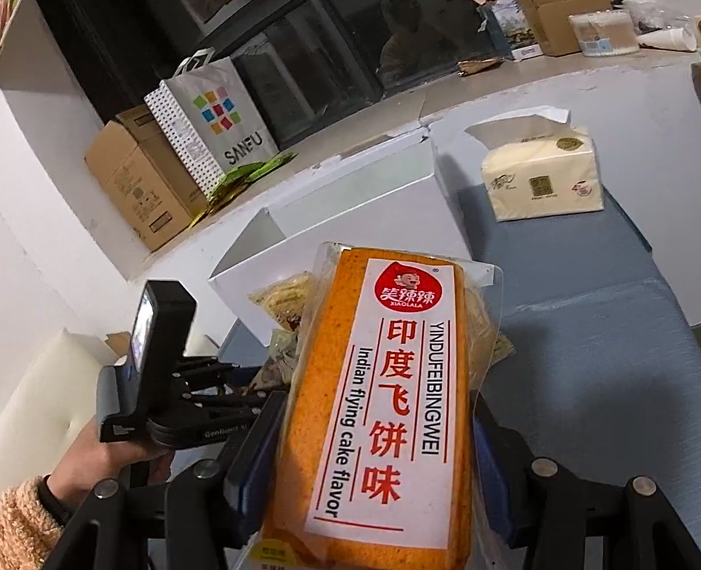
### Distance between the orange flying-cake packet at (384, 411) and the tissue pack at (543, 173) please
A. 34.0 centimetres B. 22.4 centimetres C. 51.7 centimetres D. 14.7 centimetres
A

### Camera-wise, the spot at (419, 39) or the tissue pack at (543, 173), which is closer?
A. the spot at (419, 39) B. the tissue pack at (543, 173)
B

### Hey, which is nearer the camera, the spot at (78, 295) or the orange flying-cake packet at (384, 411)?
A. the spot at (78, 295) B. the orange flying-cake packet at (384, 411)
B

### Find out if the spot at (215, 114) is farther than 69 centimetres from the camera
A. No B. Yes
B

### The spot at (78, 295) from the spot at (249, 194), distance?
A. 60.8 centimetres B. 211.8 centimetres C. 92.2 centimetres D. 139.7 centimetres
C

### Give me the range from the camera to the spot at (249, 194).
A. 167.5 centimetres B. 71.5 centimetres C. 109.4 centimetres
B

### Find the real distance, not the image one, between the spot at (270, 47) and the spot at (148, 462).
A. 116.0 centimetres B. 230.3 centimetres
A

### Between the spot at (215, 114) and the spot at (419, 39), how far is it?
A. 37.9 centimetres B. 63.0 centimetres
B

